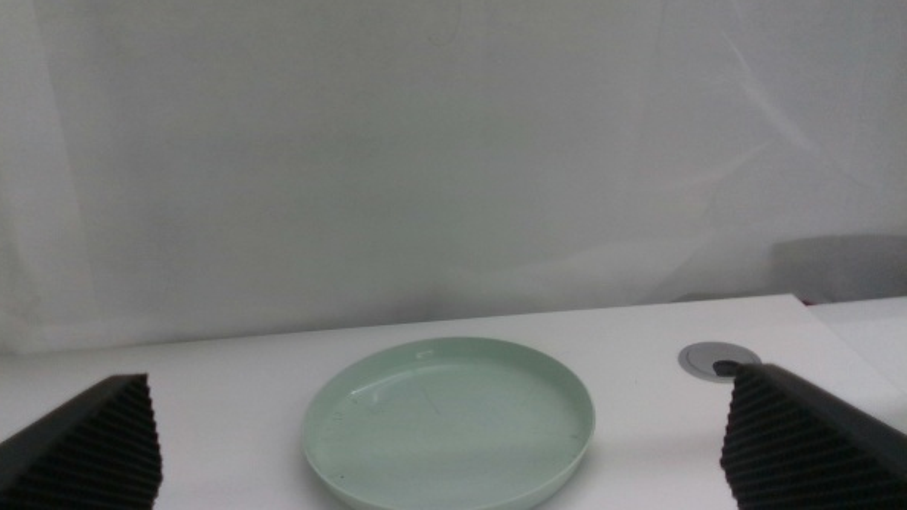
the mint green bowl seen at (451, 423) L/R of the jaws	right
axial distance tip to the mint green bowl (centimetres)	28
